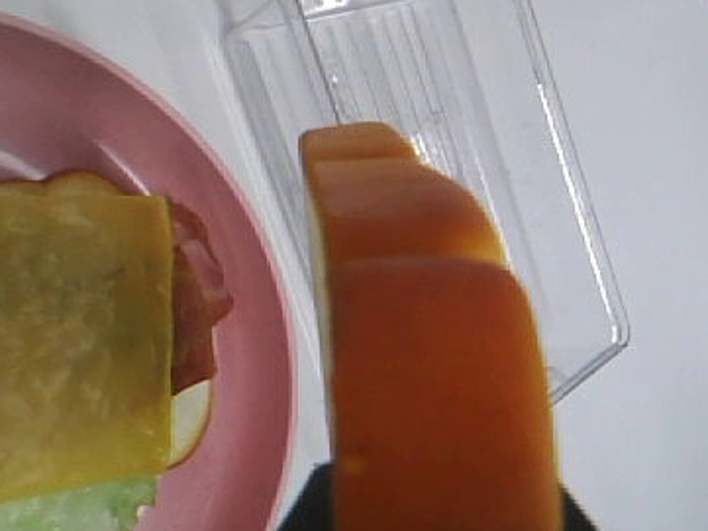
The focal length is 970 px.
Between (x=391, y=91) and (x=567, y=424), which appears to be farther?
(x=567, y=424)

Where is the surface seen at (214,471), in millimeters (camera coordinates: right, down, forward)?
(-46, 68, 325)

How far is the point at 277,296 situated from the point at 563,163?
164mm

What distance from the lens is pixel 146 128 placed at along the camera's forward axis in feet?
1.022

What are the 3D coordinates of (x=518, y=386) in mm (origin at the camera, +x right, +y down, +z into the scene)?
(14, 10, 79)

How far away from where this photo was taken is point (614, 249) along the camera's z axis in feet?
1.721

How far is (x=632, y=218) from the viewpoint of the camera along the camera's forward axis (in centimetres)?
54.1

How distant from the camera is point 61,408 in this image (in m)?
0.267

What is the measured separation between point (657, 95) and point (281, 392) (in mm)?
358

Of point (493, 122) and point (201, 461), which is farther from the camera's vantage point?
point (493, 122)

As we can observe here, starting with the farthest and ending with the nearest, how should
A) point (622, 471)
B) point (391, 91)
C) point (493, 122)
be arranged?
point (622, 471)
point (493, 122)
point (391, 91)

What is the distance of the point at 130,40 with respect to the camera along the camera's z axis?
34.1cm

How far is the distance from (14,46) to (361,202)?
0.679ft

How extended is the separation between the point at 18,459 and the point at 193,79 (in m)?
0.155

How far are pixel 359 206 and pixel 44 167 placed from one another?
0.219 m

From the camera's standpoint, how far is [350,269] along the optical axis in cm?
8.9

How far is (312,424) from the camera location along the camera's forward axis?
14.59 inches

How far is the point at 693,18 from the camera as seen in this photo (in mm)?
620

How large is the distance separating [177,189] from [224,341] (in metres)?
0.054

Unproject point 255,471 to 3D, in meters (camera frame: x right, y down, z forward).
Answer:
(-0.032, 0.068, 0.323)

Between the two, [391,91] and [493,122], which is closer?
[391,91]

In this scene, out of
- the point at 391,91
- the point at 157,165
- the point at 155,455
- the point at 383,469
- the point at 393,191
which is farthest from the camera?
the point at 391,91

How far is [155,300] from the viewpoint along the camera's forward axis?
0.942ft
